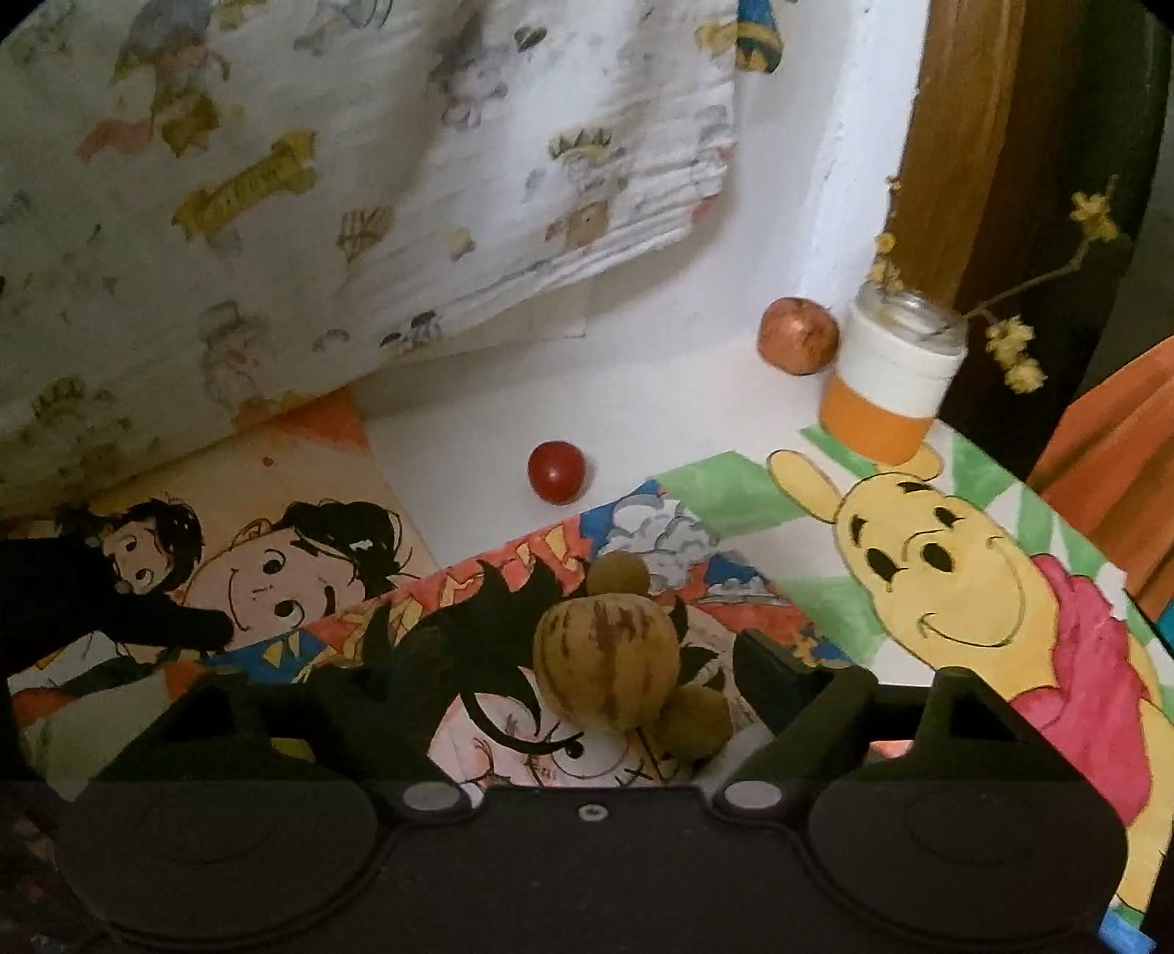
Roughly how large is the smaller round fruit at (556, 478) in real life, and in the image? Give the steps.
True size ≈ 3.2 cm
Edge pixels: (556, 441), (556, 505)
Size in the image = 505 - 441 = 64 px
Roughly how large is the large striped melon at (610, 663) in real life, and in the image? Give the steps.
True size ≈ 4.8 cm
Edge pixels: (534, 663), (679, 663)
Size in the image = 679 - 534 = 145 px
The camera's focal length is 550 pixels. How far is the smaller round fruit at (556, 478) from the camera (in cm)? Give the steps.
Depth = focal length × true size / size in the image = 550 × 3.2 / 64 = 27.5 cm
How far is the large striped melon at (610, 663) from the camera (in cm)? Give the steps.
Depth = focal length × true size / size in the image = 550 × 4.8 / 145 = 18.2 cm
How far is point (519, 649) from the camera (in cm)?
21.8
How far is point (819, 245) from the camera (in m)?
0.42
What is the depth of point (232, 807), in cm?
4.4
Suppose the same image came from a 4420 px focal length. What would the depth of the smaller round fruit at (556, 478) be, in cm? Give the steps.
Depth = focal length × true size / size in the image = 4420 × 3.2 / 64 = 221.0 cm
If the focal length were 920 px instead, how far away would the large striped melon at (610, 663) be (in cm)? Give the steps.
Depth = focal length × true size / size in the image = 920 × 4.8 / 145 = 30.5 cm
